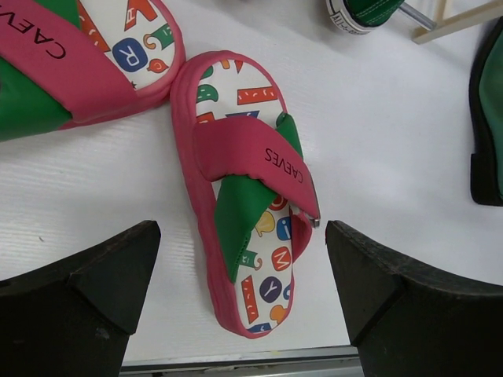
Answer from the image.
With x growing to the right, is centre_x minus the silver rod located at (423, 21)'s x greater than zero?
No.
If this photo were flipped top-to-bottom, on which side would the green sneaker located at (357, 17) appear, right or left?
Right.
